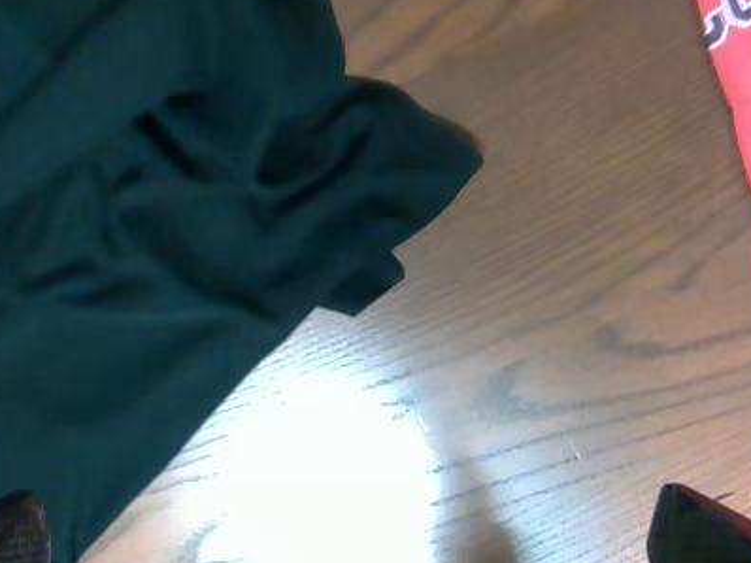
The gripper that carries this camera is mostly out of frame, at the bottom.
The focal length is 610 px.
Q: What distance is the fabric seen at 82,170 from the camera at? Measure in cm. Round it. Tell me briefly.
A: It's 35 cm away.
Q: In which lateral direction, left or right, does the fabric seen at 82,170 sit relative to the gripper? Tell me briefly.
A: It's left for the fabric seen at 82,170.
